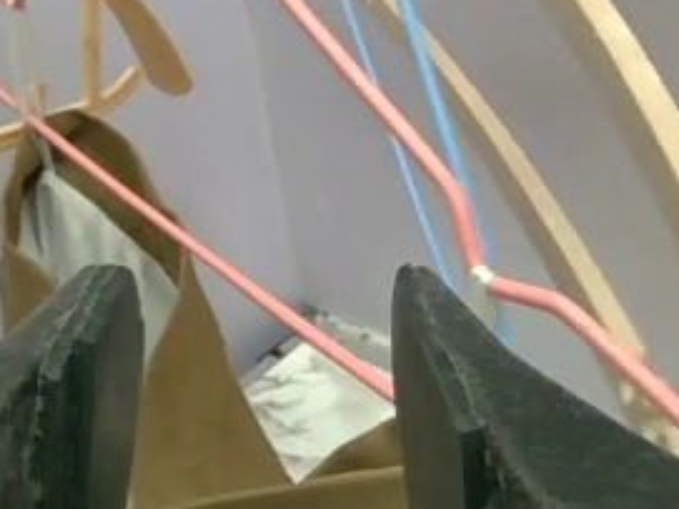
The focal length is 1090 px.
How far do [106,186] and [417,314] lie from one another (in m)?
0.305

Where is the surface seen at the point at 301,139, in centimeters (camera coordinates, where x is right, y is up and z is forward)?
(-3.0, 9.0, 83.2)

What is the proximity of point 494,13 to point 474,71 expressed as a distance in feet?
0.147

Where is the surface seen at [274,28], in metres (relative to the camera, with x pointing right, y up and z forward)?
(-0.049, 0.167, 0.791)

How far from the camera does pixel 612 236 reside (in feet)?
2.189

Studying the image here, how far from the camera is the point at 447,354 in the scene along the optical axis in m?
0.108

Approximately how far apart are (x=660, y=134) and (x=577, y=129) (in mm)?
457

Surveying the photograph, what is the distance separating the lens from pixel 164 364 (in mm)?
401

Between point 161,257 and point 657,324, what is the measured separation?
0.380 metres

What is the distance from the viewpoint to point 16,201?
41.5cm

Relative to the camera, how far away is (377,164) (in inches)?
31.03

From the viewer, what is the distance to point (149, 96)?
74.9 centimetres

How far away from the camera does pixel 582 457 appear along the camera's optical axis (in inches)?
3.30

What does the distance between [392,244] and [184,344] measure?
0.432m

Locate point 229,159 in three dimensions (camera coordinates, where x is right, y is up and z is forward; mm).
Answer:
(-85, 74, 826)

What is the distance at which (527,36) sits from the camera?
2.073 feet

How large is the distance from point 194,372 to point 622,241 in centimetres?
34.5

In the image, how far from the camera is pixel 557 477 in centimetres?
7.9
